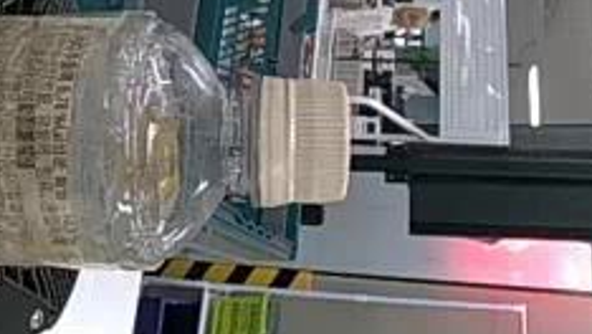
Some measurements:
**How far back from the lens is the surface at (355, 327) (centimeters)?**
220.1 centimeters

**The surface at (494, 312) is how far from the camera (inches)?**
83.0 inches

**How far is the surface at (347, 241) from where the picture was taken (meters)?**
2.320 meters

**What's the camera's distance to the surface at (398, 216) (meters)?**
2.313 meters

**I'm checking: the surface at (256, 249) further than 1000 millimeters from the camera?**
no

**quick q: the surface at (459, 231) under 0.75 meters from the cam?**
no

